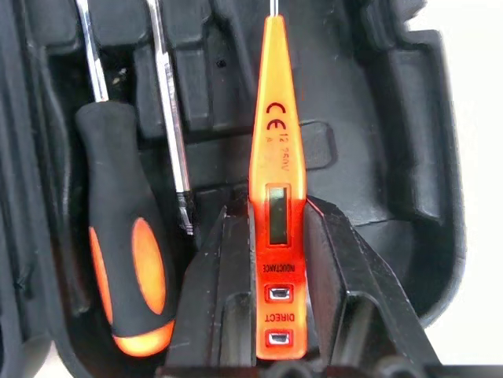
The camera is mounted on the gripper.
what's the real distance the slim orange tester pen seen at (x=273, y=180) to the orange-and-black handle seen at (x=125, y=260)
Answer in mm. 52 mm
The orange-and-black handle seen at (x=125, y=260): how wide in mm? 23 mm
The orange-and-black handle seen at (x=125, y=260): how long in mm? 83 mm
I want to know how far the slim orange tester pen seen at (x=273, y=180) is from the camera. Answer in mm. 90 mm
